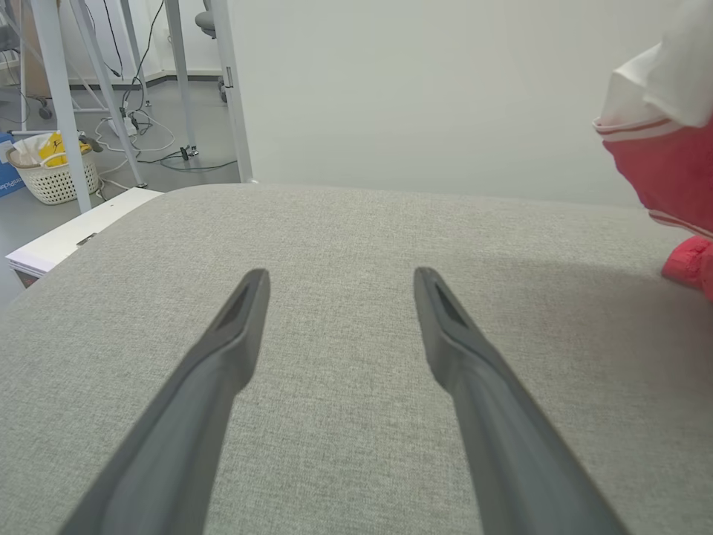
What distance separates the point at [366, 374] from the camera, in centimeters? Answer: about 22 cm
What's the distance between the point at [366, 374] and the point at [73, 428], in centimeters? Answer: about 17 cm
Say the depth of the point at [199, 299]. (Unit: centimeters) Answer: about 27 cm
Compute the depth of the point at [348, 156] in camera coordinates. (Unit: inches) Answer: about 26 in
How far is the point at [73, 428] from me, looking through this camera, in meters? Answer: about 0.19 m
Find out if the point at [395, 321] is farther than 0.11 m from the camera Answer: yes
